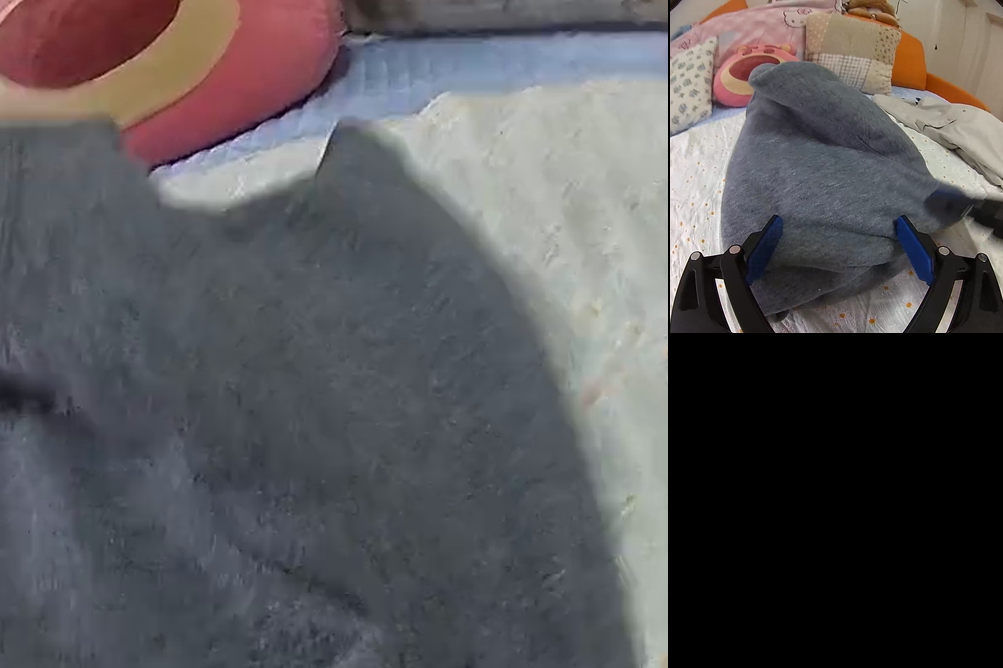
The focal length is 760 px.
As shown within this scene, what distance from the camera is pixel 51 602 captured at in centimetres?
13.9

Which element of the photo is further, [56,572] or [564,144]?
[564,144]

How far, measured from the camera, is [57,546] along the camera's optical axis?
14.8 cm

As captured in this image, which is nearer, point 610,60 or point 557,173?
point 557,173

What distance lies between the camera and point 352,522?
14.5cm

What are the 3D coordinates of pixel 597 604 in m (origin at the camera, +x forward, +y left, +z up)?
(0.147, -0.057, -0.054)

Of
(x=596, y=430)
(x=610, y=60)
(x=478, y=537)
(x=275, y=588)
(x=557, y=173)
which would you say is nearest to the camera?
(x=275, y=588)

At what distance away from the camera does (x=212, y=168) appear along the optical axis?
0.517 m

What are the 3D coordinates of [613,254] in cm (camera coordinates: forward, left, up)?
(26.1, -10.0, 3.3)

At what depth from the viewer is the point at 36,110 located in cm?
55.2

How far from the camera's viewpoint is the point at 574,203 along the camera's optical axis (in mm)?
312

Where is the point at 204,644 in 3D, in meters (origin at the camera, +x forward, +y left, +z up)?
(0.124, 0.022, -0.054)

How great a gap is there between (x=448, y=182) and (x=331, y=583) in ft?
0.898

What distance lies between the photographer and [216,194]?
1.526ft

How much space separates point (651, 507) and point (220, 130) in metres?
0.462

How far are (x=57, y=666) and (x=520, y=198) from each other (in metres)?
0.278

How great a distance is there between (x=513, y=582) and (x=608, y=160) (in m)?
0.261

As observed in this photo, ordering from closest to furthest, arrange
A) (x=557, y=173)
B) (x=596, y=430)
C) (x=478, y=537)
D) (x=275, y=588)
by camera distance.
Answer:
(x=275, y=588) → (x=478, y=537) → (x=596, y=430) → (x=557, y=173)

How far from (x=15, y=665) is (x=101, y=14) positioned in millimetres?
519

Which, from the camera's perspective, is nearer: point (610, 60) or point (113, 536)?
point (113, 536)

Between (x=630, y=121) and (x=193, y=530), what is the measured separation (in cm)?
34.5

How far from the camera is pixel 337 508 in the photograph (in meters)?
0.146

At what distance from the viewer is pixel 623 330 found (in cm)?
22.6
